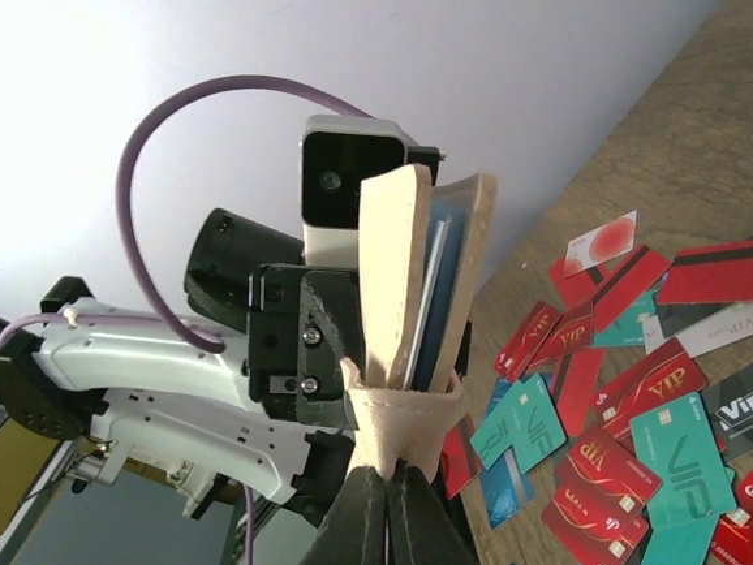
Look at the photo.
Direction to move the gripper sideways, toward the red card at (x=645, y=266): right.
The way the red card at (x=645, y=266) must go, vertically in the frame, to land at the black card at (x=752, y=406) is down.
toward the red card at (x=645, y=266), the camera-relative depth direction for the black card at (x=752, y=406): farther
